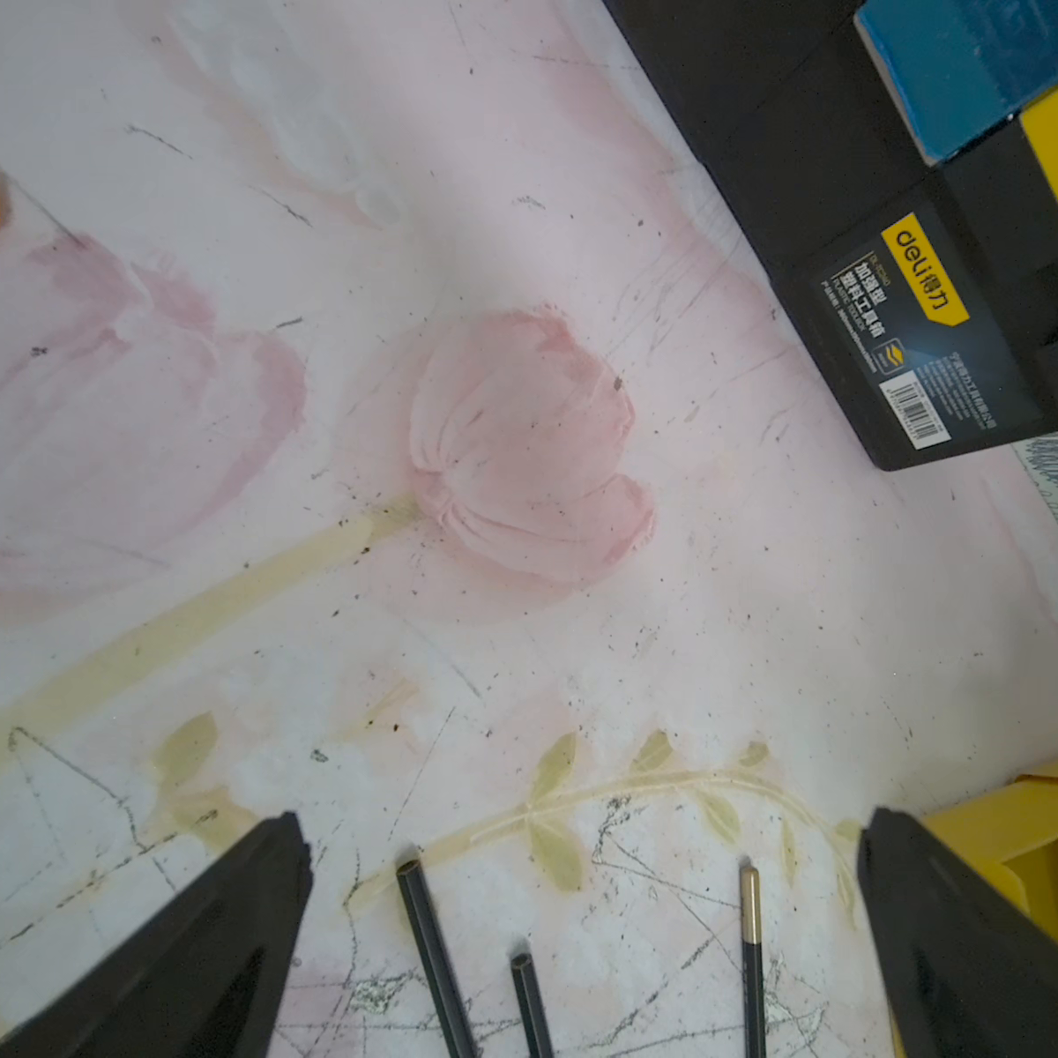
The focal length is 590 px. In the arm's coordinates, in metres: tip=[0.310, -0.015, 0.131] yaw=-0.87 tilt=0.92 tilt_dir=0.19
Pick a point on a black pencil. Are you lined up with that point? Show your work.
Black pencil: pixel (412, 879)
Going straight down, the gripper lands at: (391, 786)
Offset right in the image ~ 0.007 m
Offset up in the image ~ -0.026 m
Image right, in the arm's axes = (cos(yaw), sin(yaw)) = (cos(-0.87), sin(-0.87)) = (0.645, -0.764)
Image up, in the arm's axes = (-sin(yaw), cos(yaw)) = (0.764, 0.645)
Move = offset right * image right + offset up * image up = 0.007 * (0.645, -0.764) + (-0.026) * (0.764, 0.645) = (-0.015, -0.022) m
Target = tip + move = (0.310, -0.015) + (-0.015, -0.022) = (0.295, -0.037) m
Distance to move = sqrt((-0.015)**2 + (-0.022)**2) = 0.027 m
Lined up (within 0.02 m)? 0.027 >= 0.02, so no
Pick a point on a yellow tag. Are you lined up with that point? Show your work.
Yellow tag: pixel (911, 248)
Going straight down, the gripper lands at: (391, 786)
Offset right in the image ~ 0.197 m
Offset up in the image ~ 0.213 m
Image right, in the arm's axes = (cos(yaw), sin(yaw)) = (cos(-0.87), sin(-0.87)) = (0.645, -0.764)
Image up, in the arm's axes = (-sin(yaw), cos(yaw)) = (0.764, 0.645)
Move = offset right * image right + offset up * image up = 0.197 * (0.645, -0.764) + 0.213 * (0.764, 0.645) = (0.290, -0.013) m
Target = tip + move = (0.310, -0.015) + (0.290, -0.013) = (0.600, -0.028) m
Distance to move = sqrt(0.290**2 + (-0.013)**2) = 0.290 m
Lined up (within 0.02 m)? 0.290 >= 0.02, so no
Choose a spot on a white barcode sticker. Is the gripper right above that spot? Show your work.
White barcode sticker: pixel (905, 394)
Going straight down, the gripper lands at: (391, 786)
Offset right in the image ~ 0.243 m
Offset up in the image ~ 0.172 m
Image right, in the arm's axes = (cos(yaw), sin(yaw)) = (cos(-0.87), sin(-0.87)) = (0.645, -0.764)
Image up, in the arm's axes = (-sin(yaw), cos(yaw)) = (0.764, 0.645)
Move = offset right * image right + offset up * image up = 0.243 * (0.645, -0.764) + 0.172 * (0.764, 0.645) = (0.288, -0.075) m
Target = tip + move = (0.310, -0.015) + (0.288, -0.075) = (0.598, -0.090) m
Distance to move = sqrt(0.288**2 + (-0.075)**2) = 0.298 m
Lined up (within 0.02 m)? 0.298 >= 0.02, so no
